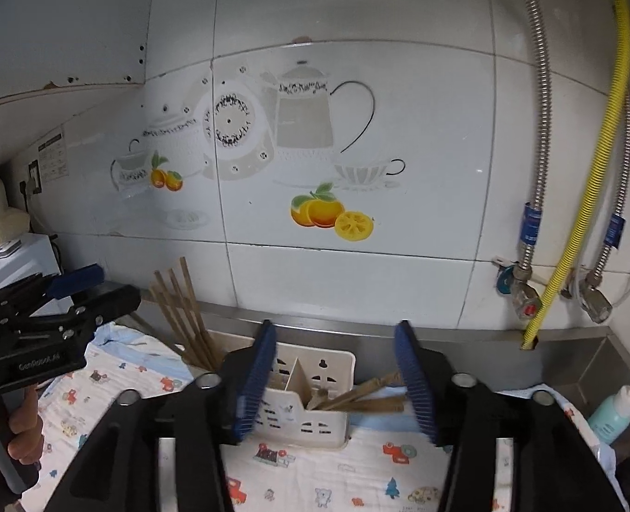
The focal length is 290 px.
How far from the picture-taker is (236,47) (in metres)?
0.266

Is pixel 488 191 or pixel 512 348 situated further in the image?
pixel 512 348

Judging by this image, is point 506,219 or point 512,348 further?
point 512,348

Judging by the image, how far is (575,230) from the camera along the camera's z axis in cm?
23.4

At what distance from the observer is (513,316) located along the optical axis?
0.332m

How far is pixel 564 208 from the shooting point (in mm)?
247

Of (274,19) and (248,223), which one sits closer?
(274,19)

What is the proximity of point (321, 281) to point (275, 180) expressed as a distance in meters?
0.144

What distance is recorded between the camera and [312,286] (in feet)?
1.263

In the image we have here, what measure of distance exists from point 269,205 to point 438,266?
222mm

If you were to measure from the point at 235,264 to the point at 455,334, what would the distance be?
32.7cm

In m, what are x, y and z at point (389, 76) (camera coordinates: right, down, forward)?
(0.075, -0.189, 0.250)

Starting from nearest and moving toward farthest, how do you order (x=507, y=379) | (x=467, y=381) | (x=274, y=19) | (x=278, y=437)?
1. (x=467, y=381)
2. (x=274, y=19)
3. (x=278, y=437)
4. (x=507, y=379)

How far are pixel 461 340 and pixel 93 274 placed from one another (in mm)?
434

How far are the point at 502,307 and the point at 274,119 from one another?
0.385 m

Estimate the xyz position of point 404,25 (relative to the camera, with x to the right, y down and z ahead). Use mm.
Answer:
(90, -245, 218)

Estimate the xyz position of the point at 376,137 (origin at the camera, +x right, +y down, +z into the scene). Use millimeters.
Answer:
(65, -127, 283)

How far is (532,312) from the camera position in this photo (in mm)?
245

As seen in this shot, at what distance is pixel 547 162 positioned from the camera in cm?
20.6

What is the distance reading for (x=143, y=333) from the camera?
0.488m

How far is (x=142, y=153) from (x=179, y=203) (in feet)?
0.345

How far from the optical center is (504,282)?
1.004 feet

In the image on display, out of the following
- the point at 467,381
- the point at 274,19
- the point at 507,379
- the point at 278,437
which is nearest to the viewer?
the point at 467,381
